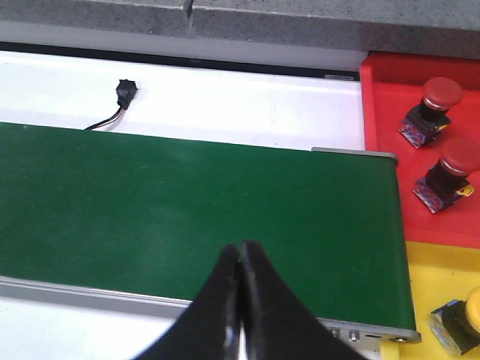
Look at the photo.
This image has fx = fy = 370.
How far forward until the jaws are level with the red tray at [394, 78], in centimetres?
38.4cm
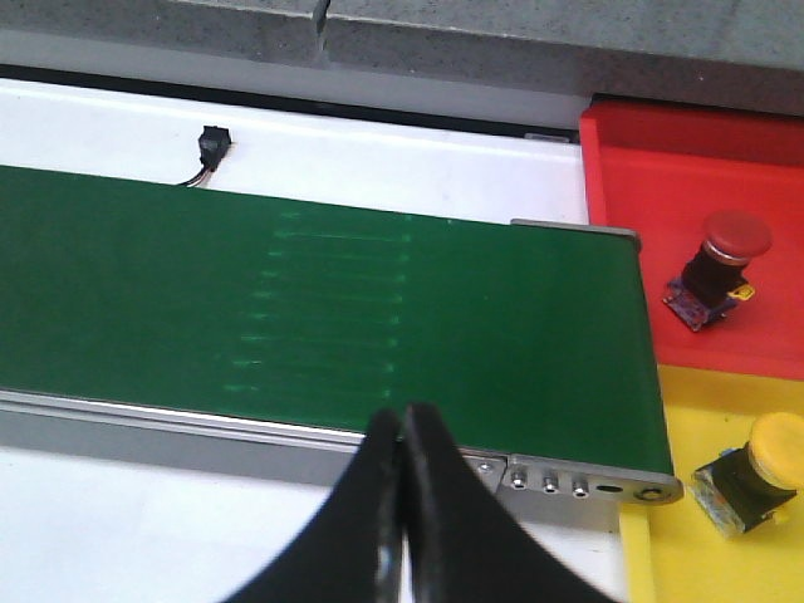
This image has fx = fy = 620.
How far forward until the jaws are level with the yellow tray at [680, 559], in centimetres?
15.7cm
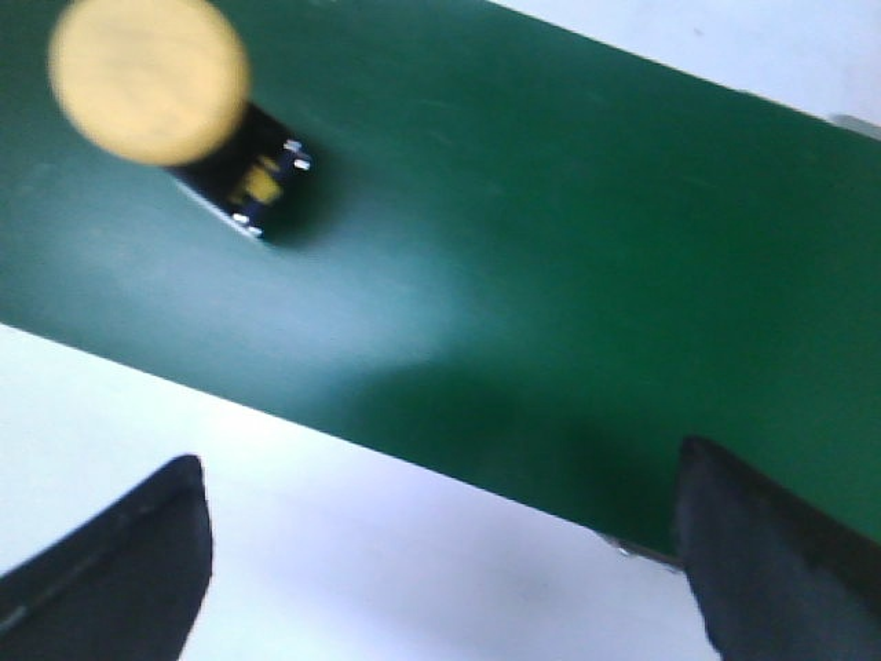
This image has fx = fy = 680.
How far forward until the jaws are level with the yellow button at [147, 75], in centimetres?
3.7cm
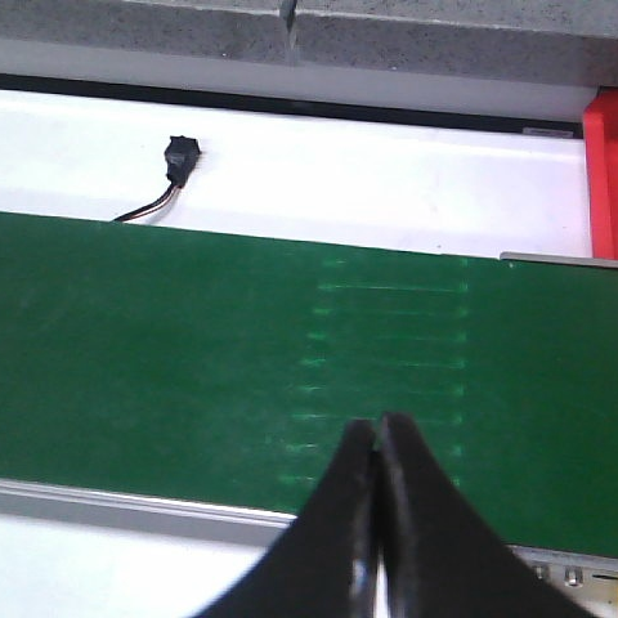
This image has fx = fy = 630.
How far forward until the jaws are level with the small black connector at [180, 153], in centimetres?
37.7cm
